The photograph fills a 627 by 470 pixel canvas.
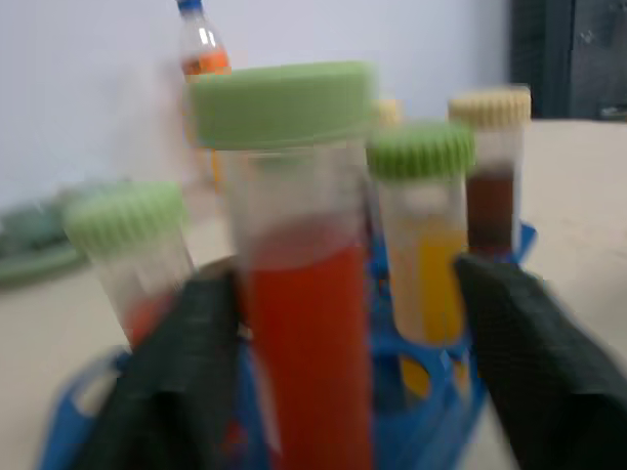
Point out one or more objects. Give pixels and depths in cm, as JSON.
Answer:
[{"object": "cream cap", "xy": [490, 108], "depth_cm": 16.1}, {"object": "yellow-orange tube", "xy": [427, 282], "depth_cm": 13.7}]

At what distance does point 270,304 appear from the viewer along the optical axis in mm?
84

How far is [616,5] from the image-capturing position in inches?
41.46

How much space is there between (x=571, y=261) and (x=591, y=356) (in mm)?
231

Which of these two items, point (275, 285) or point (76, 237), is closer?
point (275, 285)

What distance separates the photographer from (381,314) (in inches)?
6.51

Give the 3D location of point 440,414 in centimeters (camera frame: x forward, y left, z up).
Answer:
(12.3, -3.9, -5.5)

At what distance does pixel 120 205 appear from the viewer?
0.11 meters

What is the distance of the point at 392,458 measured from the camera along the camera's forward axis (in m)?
0.11

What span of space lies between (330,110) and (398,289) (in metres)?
0.09

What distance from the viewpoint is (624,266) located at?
0.791 ft

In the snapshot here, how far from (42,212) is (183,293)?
41.2 centimetres

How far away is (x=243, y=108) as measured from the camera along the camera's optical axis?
0.217 ft

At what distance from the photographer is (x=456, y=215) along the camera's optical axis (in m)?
0.13

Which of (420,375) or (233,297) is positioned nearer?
(233,297)

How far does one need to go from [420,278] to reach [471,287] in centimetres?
5.0

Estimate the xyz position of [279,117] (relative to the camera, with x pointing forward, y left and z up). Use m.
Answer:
(0.066, 0.006, 0.019)

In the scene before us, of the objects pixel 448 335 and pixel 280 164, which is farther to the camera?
pixel 448 335
